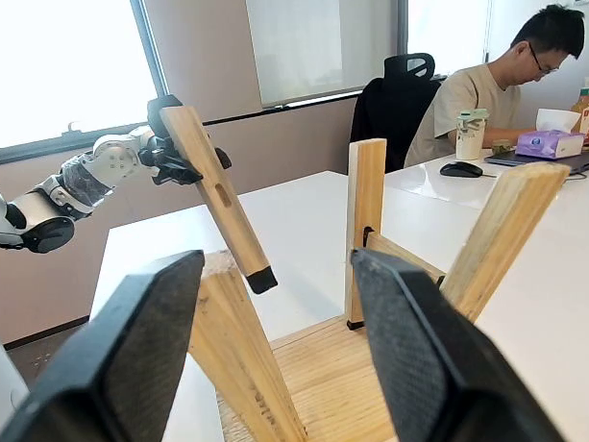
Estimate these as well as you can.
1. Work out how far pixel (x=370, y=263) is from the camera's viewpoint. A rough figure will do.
9 cm.
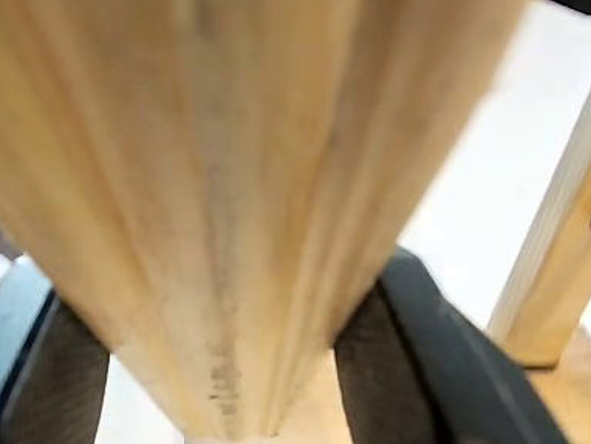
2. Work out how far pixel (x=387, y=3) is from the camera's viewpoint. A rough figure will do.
4 cm.
